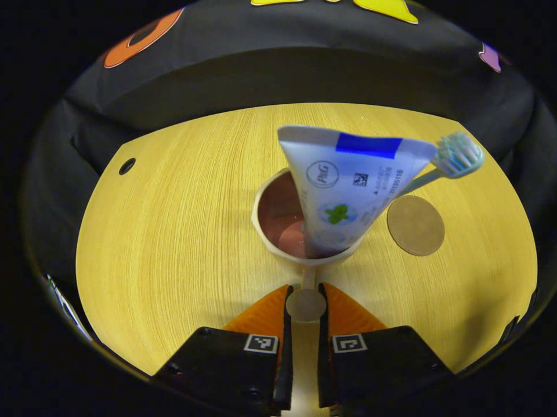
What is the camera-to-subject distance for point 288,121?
11.95 inches

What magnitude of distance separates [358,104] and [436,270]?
39.5cm

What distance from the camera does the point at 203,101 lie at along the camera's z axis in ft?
0.963

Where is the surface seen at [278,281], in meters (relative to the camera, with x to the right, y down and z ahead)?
(-0.002, 0.079, 0.164)

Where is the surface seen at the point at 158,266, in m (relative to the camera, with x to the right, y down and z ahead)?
(-0.152, 0.078, 0.181)

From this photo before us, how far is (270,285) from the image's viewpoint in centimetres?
16.2

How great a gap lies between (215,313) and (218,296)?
0.021 meters

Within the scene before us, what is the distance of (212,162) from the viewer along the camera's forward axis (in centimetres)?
26.3

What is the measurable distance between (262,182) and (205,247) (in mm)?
113

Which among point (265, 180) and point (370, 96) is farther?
point (370, 96)

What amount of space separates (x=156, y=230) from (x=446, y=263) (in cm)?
37.1

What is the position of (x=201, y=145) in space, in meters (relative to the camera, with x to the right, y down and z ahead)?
(-0.142, -0.126, 0.293)

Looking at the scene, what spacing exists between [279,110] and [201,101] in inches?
6.65

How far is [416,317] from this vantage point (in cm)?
11.7

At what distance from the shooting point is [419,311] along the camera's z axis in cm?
12.0

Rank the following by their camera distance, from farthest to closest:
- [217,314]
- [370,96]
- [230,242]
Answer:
[370,96] → [230,242] → [217,314]

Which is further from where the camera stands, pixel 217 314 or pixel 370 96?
pixel 370 96

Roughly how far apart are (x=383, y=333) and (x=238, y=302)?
0.139 metres

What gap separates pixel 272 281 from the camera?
0.164 m

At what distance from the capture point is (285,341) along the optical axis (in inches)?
2.55

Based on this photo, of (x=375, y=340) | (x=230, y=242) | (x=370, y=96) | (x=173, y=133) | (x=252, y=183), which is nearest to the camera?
(x=375, y=340)

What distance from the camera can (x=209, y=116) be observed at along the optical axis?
0.352 metres

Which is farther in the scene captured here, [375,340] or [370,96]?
[370,96]
